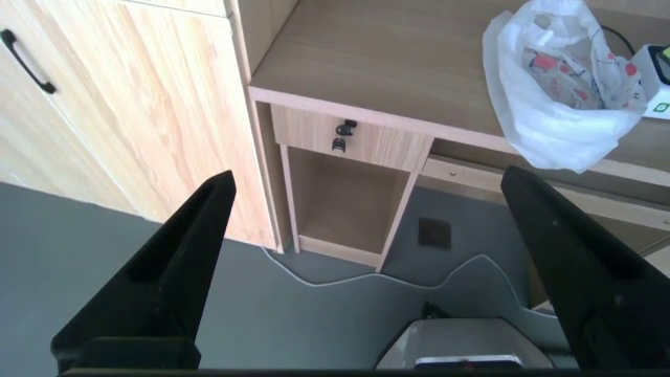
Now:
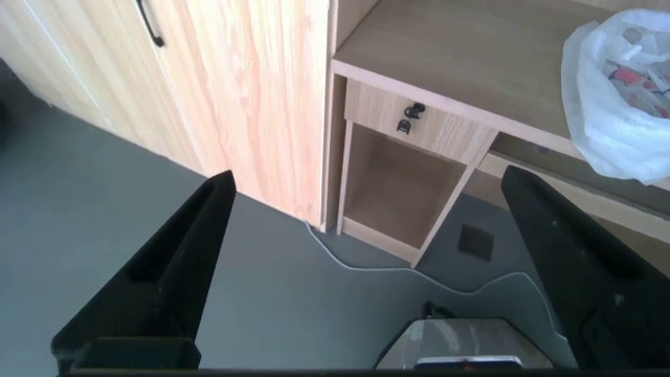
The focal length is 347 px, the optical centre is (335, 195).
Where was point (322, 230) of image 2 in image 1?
[280, 252]
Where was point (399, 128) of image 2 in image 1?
[334, 146]
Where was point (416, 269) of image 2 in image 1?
[381, 273]
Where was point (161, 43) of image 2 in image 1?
[52, 89]
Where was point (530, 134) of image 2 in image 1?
[465, 137]
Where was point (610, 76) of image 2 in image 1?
[530, 65]
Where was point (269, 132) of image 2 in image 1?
[200, 166]
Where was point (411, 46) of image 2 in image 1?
[332, 59]
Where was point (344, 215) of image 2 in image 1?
[299, 234]
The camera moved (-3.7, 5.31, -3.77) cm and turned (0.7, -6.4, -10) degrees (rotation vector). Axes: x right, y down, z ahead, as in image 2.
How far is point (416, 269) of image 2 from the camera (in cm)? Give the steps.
Match in image 1: (381, 273)
Lens distortion: small
With the camera's turn undone = (381, 273) rotated by (-0.7, 6.4, 10) degrees = (406, 289)
Disparity in y = 289 - 269 = 20 px
Pixels from centre = 289 - 195 = 94 px
Depth = (focal length × move down - pixels from centre × move ahead) / disparity = (347 × 5.31 - 94 × (-3.77)) / 20 = (1842.57 - (-354.38)) / 20 = 2196.95 / 20 = 109.8 cm
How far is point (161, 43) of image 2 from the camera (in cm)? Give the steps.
Match in image 1: (52, 89)
Lens distortion: small
With the camera's turn undone = (52, 89) rotated by (-0.7, 6.4, 10) degrees = (132, 61)
Disparity in x = 132 - 161 = -29 px
Pixels from centre = 132 - 335 = -203 px
Depth = (focal length × move right - pixels from centre × move ahead) / disparity = (347 × (-3.7) - (-203) × (-3.77)) / (-29) = (-1283.9 - 765.31) / (-29) = -2049.21 / (-29) = 70.7 cm
